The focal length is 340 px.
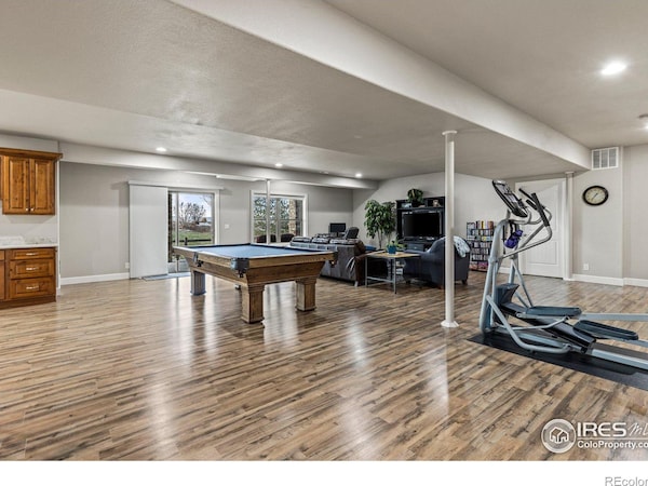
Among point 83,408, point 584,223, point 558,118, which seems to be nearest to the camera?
point 83,408

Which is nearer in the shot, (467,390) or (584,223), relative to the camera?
(467,390)

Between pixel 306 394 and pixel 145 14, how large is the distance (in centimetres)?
245

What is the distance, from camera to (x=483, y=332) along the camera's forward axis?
11.8ft

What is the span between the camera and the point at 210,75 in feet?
8.49

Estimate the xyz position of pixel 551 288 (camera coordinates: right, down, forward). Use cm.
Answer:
(407, 82, 611)

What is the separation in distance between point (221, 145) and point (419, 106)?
13.7 ft

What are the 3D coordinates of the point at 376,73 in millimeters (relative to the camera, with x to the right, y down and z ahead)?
(404, -1301, 2647)

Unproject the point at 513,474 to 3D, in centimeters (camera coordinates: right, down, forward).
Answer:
(87, 106, 157)

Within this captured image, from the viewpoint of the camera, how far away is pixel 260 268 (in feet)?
12.9

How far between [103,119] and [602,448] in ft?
19.8

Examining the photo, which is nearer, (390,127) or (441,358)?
(441,358)

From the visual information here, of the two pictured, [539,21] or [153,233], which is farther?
[153,233]

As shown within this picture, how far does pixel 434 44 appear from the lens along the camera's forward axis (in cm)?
281

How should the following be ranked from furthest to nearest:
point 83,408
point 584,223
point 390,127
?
point 584,223, point 390,127, point 83,408

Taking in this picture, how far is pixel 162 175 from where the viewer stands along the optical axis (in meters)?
7.81

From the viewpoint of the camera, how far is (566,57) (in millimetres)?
2959

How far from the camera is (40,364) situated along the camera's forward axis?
289 cm

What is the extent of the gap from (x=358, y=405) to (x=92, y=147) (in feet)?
21.5

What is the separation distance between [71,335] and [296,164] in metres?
5.72

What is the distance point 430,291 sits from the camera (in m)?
5.89

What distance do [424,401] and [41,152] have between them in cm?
638

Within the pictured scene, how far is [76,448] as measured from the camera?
179 cm
